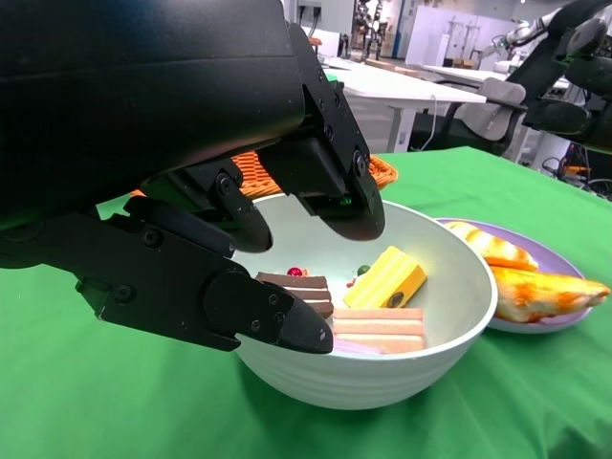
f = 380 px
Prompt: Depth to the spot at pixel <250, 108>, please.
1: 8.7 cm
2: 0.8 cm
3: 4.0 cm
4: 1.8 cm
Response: 1

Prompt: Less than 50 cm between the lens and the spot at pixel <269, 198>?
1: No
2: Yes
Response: 2

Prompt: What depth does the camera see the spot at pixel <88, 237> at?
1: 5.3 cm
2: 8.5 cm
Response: 2

